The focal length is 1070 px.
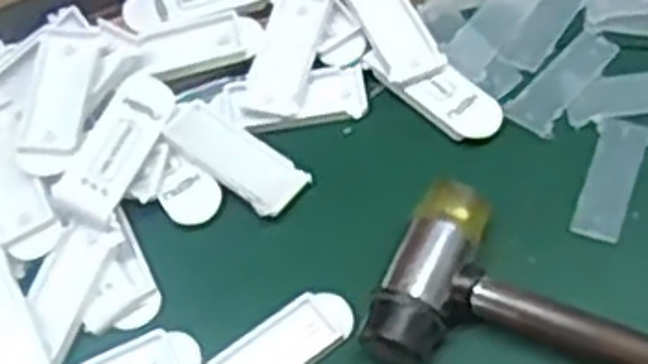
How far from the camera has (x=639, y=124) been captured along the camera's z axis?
1.219ft

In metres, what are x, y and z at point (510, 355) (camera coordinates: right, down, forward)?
(0.059, 0.055, 0.334)

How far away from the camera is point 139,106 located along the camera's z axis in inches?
14.88

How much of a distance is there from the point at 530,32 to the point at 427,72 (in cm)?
4.3

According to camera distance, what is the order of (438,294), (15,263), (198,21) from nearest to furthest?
(438,294), (15,263), (198,21)

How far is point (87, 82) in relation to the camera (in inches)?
15.08

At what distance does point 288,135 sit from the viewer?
0.384 meters

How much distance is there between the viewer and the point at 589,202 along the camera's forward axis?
36.0 cm

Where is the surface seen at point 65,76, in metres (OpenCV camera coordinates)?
(-0.089, -0.036, 0.383)

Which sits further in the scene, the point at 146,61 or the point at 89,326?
the point at 146,61

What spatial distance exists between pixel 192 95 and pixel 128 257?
0.064 m

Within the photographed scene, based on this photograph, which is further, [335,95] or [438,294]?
[335,95]

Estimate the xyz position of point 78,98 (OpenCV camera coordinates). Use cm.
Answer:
(-8.4, -2.8, 37.9)

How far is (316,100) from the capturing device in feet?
1.275

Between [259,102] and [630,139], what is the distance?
132 millimetres

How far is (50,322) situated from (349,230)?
0.102 meters

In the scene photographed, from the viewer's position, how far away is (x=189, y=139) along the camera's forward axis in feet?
1.238

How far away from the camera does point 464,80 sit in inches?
15.12

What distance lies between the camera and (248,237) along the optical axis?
36.9cm

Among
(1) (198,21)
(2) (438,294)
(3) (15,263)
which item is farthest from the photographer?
(1) (198,21)

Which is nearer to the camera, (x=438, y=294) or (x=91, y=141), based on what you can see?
(x=438, y=294)

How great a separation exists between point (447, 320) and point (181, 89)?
130 millimetres

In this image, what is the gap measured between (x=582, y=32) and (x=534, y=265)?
98 millimetres
